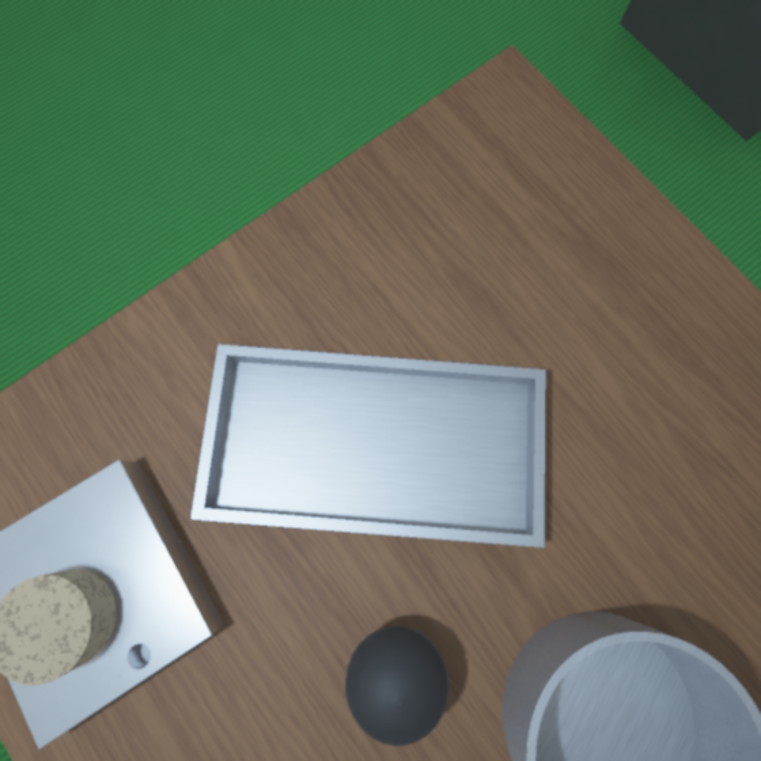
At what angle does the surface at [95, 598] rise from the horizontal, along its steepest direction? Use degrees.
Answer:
90
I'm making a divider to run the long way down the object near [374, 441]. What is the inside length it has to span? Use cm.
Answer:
20
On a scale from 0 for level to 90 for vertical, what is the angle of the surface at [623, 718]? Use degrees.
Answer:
0
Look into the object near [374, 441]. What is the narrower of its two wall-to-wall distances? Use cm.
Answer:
10
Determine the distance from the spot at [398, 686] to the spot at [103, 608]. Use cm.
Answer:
16
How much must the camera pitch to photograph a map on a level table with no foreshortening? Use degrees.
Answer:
13
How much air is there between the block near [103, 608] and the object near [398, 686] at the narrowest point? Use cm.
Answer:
8
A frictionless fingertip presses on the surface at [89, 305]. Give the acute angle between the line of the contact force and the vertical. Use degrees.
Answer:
0
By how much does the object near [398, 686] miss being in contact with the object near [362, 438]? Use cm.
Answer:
5
